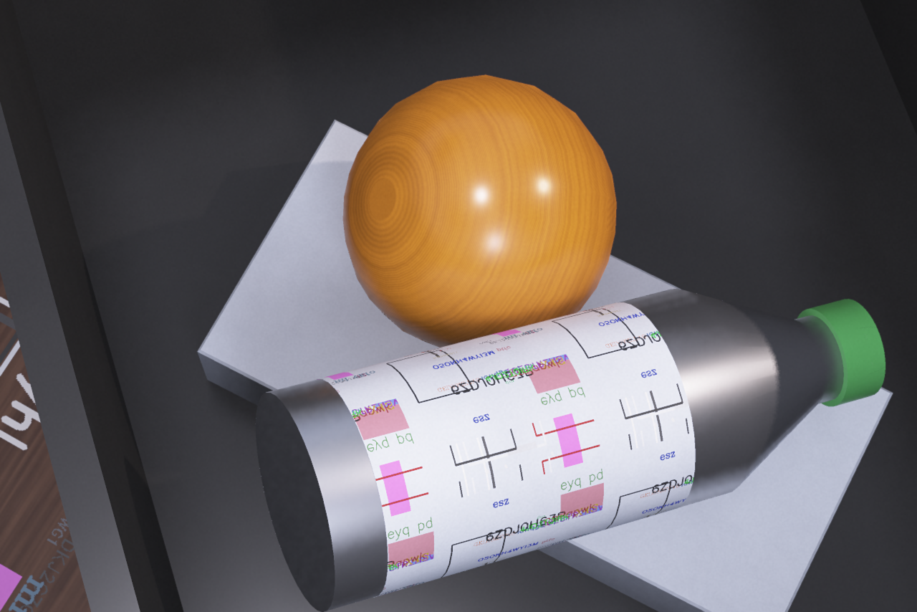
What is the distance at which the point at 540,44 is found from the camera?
0.75 m

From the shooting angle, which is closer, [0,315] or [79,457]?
[79,457]

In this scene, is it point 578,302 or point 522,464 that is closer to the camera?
point 522,464

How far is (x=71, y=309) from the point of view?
59.1 centimetres

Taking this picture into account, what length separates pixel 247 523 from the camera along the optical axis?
0.69 metres

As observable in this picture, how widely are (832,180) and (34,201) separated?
0.28 m

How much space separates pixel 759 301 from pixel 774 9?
10.6 centimetres

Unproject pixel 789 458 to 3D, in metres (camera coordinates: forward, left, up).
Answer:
(0.670, -0.101, -0.046)

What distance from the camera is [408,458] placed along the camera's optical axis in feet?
1.89

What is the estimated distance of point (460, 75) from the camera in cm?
74.6

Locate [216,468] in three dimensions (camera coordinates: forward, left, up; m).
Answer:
(0.701, 0.077, -0.052)

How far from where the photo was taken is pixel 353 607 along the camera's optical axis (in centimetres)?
68.7

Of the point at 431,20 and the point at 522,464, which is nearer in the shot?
the point at 522,464

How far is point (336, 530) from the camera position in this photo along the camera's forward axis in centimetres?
57.0

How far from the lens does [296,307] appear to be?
68.5 cm

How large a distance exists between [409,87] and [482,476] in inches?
7.94

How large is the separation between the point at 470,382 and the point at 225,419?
0.458 feet
